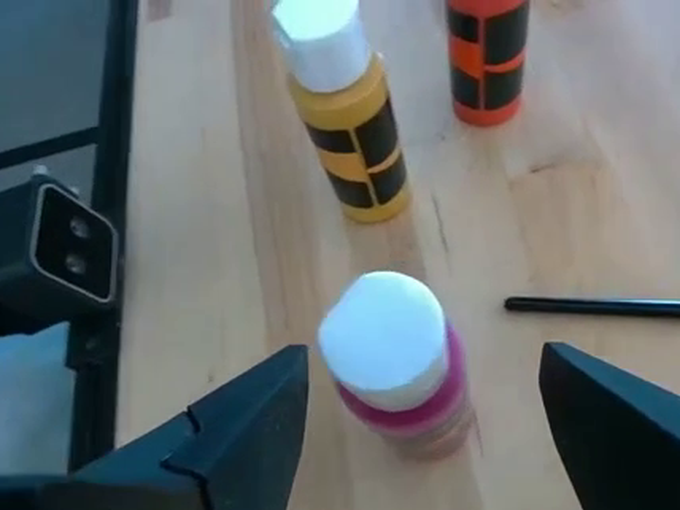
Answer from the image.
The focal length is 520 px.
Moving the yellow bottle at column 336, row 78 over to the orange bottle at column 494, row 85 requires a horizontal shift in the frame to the right.
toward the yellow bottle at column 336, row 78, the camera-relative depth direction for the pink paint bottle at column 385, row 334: farther
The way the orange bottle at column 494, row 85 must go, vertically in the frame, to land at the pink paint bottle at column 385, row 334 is down.
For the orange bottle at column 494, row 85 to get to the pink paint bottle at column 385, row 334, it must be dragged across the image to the left.
